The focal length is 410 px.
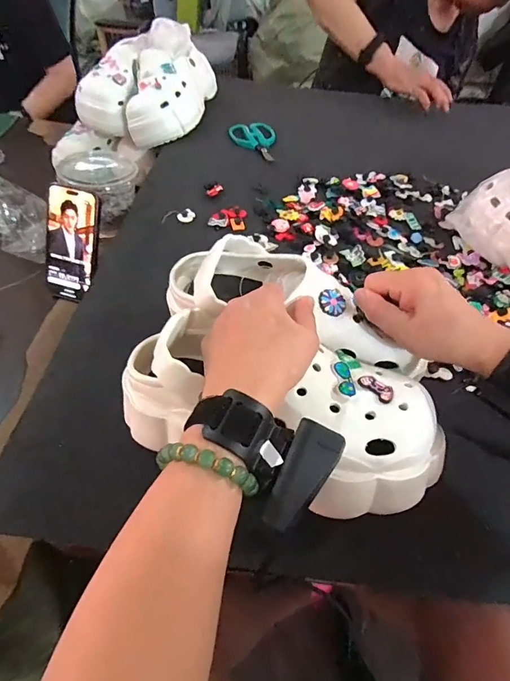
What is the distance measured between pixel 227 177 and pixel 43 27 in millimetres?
843

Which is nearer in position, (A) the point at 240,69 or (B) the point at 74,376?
(B) the point at 74,376

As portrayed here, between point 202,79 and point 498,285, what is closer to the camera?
point 498,285

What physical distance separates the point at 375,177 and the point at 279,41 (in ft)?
5.026

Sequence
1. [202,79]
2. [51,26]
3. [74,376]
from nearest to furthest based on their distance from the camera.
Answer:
[74,376]
[202,79]
[51,26]

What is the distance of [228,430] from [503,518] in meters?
0.289

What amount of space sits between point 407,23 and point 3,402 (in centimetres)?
114.9

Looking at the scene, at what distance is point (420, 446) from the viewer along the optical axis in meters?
0.303

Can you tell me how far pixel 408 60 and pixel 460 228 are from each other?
69.3cm

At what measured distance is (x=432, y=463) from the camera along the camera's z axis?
0.309m

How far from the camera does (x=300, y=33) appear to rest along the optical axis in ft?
5.320

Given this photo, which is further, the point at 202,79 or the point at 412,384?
the point at 202,79

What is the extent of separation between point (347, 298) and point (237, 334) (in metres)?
0.136

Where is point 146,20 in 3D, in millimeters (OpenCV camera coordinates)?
(-580, -1711, 2165)

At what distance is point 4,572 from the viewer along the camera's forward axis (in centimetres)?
39.4

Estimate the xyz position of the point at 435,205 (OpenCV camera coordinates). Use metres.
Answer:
(0.284, -0.212, 0.637)

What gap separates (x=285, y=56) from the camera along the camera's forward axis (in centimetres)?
183.9

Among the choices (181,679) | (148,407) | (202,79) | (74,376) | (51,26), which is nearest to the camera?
(181,679)

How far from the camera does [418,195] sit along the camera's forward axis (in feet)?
2.136

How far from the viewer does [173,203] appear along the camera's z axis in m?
0.612

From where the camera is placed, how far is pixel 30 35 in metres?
1.051

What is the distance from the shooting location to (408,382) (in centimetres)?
33.2

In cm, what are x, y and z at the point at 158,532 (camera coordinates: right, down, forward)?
(-5.2, 10.2, 21.6)
